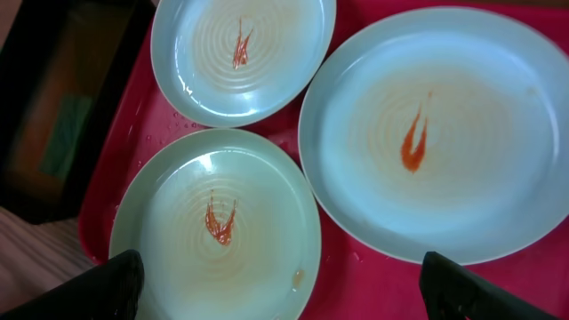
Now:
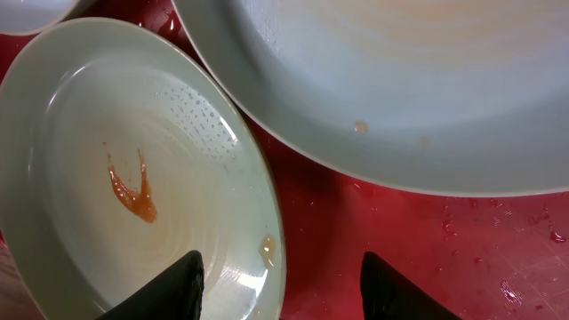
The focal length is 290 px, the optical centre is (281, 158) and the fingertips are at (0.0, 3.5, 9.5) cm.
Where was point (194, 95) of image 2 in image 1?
[285, 182]
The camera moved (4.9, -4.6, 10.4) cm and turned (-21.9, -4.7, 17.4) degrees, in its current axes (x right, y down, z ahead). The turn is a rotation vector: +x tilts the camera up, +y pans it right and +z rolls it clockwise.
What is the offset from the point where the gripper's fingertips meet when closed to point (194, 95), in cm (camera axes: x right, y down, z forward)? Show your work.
In image 1: (285, 182)
Lens distortion: small
Corrected for the turn = (285, 182) rotated by (21.9, 4.7, -17.4) degrees = (299, 64)
Parallax in x = 299 - 194 = 105 px
Pixels from centre = 299 - 281 = 18 px
Depth = (focal length * move right - pixels from centre * move ahead) / parallax = (290 * 4.9 - 18 * 10.4) / 105 = (1421 - 187.2) / 105 = 1233.8 / 105 = 11.8 cm
Right of the camera = (x - centre x) * depth / focal length = (194 - 281) * 11.8 / 290 = -3.5 cm
Down from the camera = (y - centre y) * depth / focal length = (95 - 158) * 11.8 / 290 = -2.6 cm
Offset = (right, down, depth) - fingertips = (-3.5, -2.6, 11.8) - (0.0, 3.5, 9.5) = (-3.5, -6.1, 2.3) cm
Would closing now pinch that exact spot? no
